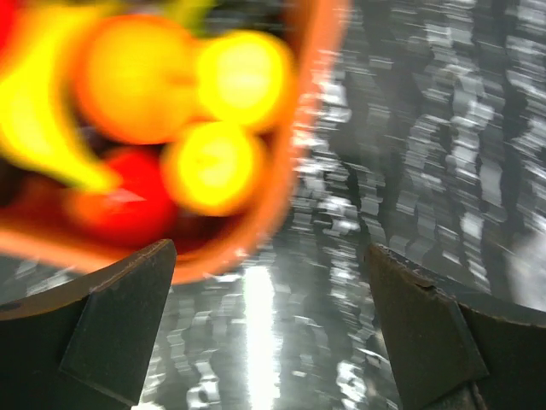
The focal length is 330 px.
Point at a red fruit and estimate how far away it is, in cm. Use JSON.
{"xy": [135, 213], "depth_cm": 22.5}
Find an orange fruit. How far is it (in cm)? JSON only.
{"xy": [213, 168], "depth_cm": 22.1}
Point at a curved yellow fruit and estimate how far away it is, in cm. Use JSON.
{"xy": [40, 140], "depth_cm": 18.8}
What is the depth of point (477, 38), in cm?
47.1
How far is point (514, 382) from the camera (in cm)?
6.0
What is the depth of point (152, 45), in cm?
18.6
